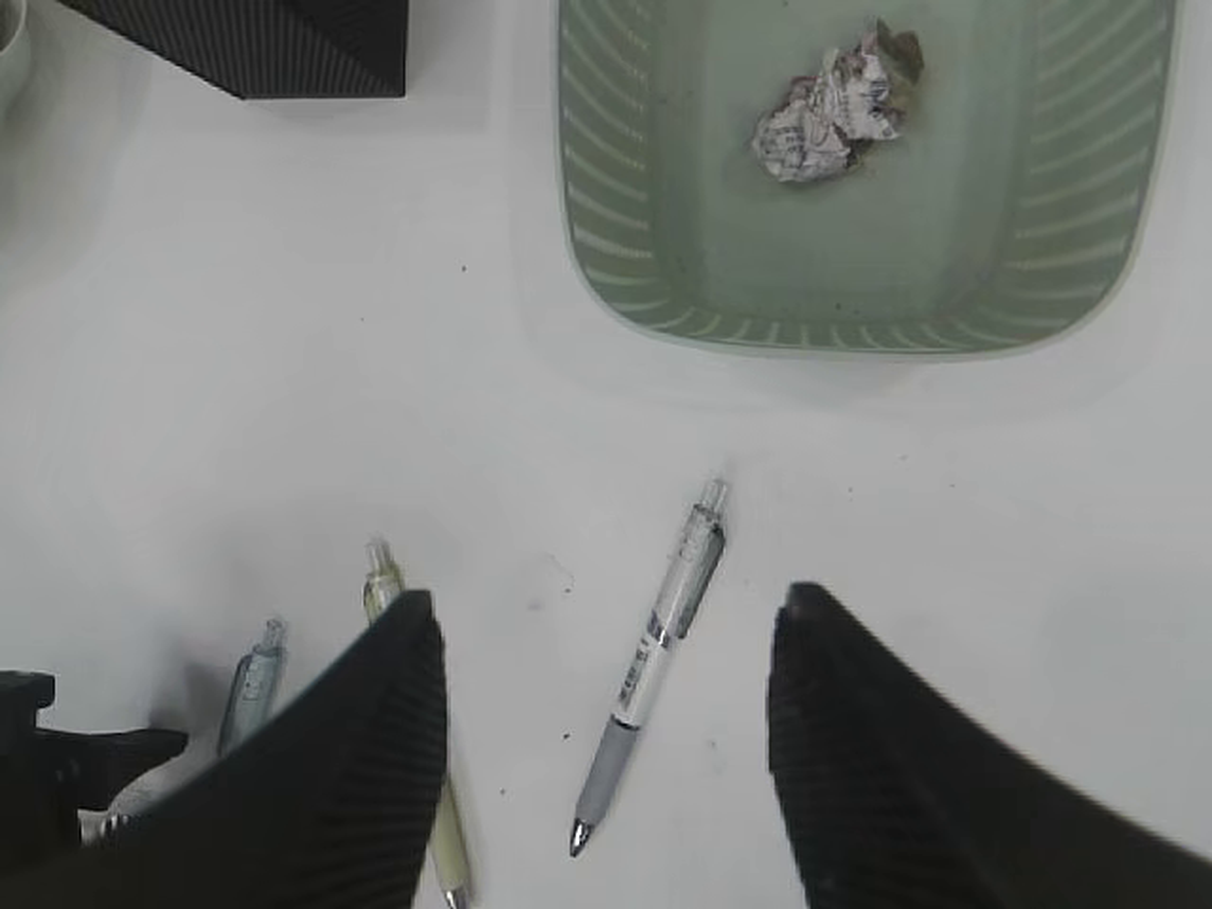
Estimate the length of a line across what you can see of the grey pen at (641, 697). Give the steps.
Real span ≈ 15.0 cm
Opposite edges: (582, 851), (725, 482)
Span in the image = √((725 - 582)² + (851 - 482)²) = 396 px
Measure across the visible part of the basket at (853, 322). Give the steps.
Real span ≈ 14.9 cm
Opposite edges: (563, 178), (1150, 178)
Span in the image = 1150 - 563 = 587 px
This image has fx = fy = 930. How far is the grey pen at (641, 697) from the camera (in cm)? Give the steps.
Depth = focal length · real span / span in the image = 930 · 15.0 / 396 = 35.2 cm
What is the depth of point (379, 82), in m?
0.337
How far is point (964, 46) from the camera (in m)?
0.314
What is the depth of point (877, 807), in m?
0.079
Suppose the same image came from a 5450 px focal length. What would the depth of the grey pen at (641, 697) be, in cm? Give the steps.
Depth = focal length · real span / span in the image = 5450 · 15.0 / 396 = 206.4 cm
